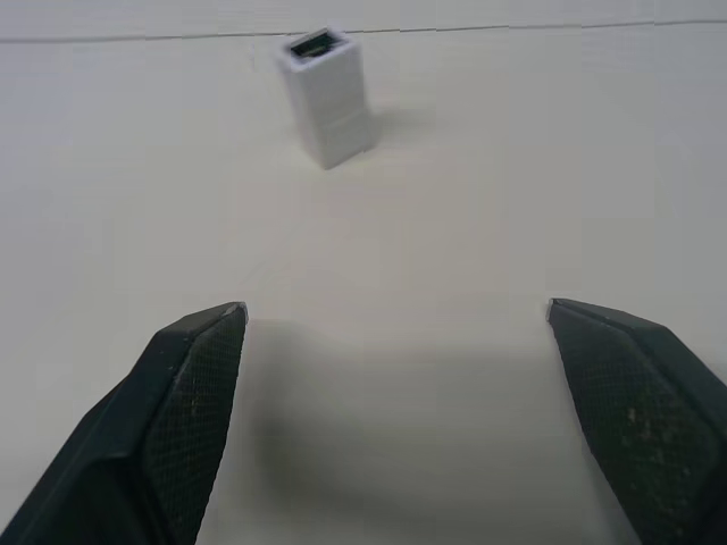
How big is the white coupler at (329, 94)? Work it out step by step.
Physical size ≈ 3.7 cm
Opposite edges: (310, 33), (350, 158)
Size in pixels = √((350 - 310)² + (158 - 33)²) = 131 px
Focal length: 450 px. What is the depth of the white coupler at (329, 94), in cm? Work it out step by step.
Distance from the camera = focal length × physical size / size in pixels = 450 × 3.7 / 131 = 12.7 cm
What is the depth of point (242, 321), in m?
0.093
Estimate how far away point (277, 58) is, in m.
0.115
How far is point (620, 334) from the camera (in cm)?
7.3
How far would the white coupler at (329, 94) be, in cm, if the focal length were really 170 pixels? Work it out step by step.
Distance from the camera = focal length × physical size / size in pixels = 170 × 3.7 / 131 = 4.8 cm
